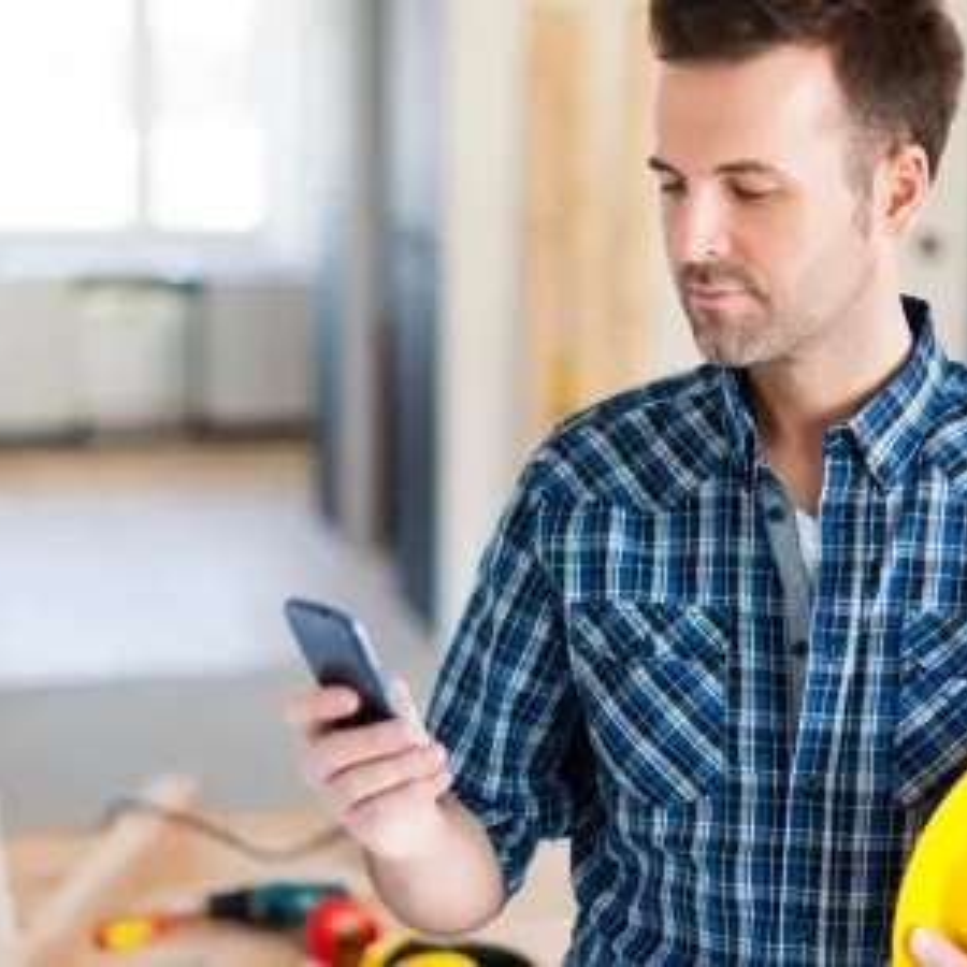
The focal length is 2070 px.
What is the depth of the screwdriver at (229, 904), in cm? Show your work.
Opposite edges: (106, 920), (341, 896)
Physical size across the line of sight ≈ 20.0 cm
Apparent size = √((341 - 106)² + (920 - 896)²) = 236 px
Distance = focal length × physical size / apparent size = 2070 × 20.0 / 236 = 175.4 cm
